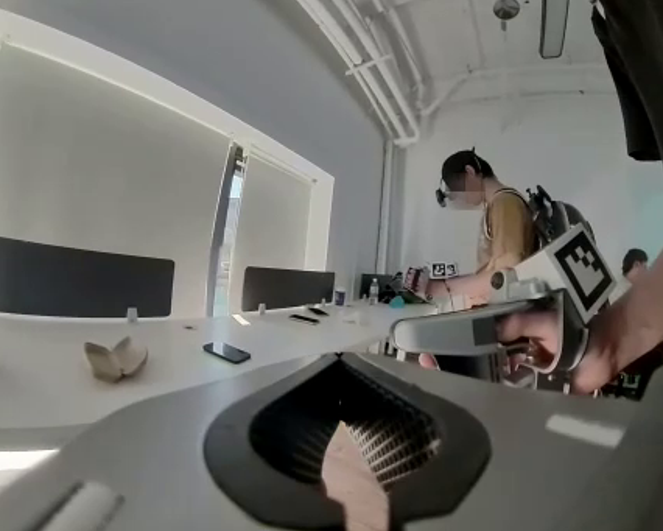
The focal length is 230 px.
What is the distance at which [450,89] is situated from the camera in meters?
2.374

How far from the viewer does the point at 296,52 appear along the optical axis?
1383 mm

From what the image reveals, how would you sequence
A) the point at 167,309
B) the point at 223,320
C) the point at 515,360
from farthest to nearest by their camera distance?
the point at 223,320 > the point at 167,309 > the point at 515,360

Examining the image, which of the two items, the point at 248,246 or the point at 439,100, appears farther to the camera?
the point at 439,100

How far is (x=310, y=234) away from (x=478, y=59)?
9.802ft

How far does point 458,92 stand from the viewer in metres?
2.403

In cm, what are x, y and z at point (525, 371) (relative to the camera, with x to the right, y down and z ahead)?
(15.5, 9.0, 15.1)

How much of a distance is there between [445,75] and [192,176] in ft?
10.805

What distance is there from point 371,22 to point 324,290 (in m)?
2.395

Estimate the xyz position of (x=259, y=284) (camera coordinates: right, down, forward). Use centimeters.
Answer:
(-37.7, 10.0, 121.0)

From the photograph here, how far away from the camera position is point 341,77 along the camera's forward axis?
1.889m

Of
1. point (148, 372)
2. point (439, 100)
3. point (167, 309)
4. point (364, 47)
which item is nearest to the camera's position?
point (148, 372)

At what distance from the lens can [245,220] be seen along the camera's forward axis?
139.7 cm

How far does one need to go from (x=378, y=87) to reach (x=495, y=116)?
65.74 inches

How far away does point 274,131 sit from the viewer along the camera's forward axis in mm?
1319

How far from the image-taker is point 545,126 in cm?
190.6

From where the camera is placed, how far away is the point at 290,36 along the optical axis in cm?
130.3

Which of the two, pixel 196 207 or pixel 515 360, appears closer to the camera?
pixel 515 360

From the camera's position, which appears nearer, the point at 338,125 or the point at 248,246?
the point at 248,246

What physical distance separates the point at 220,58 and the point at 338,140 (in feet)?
3.913

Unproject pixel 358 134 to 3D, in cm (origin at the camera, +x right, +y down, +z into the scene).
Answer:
(27.7, -136.1, 221.3)

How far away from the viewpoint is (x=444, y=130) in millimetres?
2614

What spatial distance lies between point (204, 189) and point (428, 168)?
8.686ft
